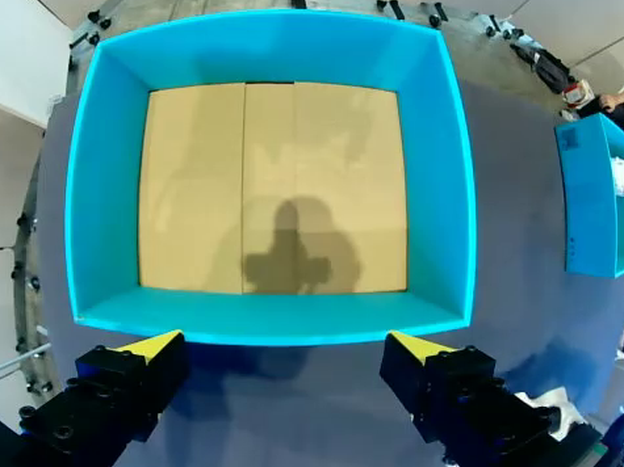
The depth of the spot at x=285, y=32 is 0.23 metres.
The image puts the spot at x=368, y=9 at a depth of 1.17 metres.
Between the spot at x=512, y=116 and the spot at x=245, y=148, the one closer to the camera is the spot at x=245, y=148.
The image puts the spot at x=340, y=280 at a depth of 0.34 metres.
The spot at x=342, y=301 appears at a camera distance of 0.31 metres.
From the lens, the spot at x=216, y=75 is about 0.30 metres away.
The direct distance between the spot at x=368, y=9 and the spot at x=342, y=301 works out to 1.62 metres.
